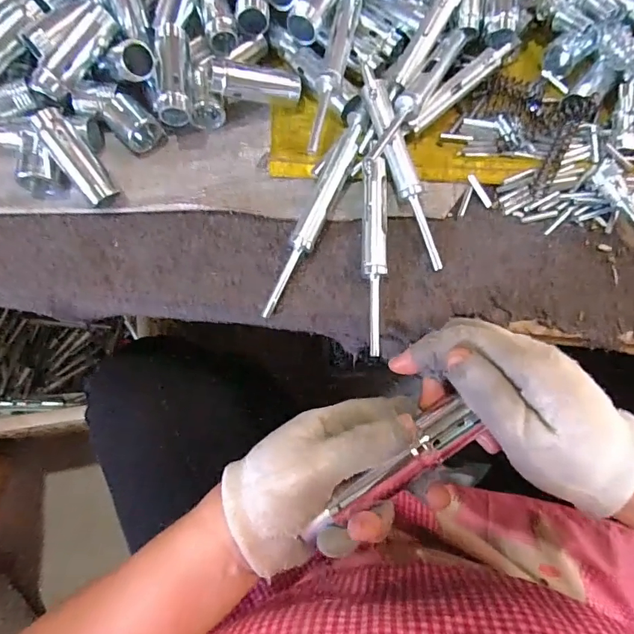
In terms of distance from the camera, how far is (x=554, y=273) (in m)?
0.328

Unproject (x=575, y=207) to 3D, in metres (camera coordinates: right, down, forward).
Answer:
(0.196, -0.083, 0.341)

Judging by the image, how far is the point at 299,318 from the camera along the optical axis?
328 millimetres

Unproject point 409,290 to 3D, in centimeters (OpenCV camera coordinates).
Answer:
(6.7, -1.9, 32.5)

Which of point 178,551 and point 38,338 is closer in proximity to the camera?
point 178,551

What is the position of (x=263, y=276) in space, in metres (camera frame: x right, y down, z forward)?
(-0.039, -0.029, 0.329)

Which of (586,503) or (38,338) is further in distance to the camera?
(38,338)

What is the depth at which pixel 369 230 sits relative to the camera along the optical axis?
0.321 meters

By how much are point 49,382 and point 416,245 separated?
64.8cm

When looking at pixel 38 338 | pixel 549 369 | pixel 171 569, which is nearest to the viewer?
pixel 549 369

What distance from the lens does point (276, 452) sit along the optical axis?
240 mm

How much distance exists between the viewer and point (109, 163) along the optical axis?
0.354 m

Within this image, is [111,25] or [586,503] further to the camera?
[111,25]

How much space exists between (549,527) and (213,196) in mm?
415

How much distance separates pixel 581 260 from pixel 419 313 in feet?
0.423

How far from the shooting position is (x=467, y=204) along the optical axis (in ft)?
1.125

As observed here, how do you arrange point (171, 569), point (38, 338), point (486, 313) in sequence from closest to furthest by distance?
point (171, 569) → point (486, 313) → point (38, 338)

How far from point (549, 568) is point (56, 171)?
1.738ft

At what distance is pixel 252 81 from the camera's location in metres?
0.339

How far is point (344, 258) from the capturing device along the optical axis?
0.332 metres

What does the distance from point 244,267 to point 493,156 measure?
8.30 inches

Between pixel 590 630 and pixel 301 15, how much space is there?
42.2 centimetres

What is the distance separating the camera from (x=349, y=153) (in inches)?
13.05
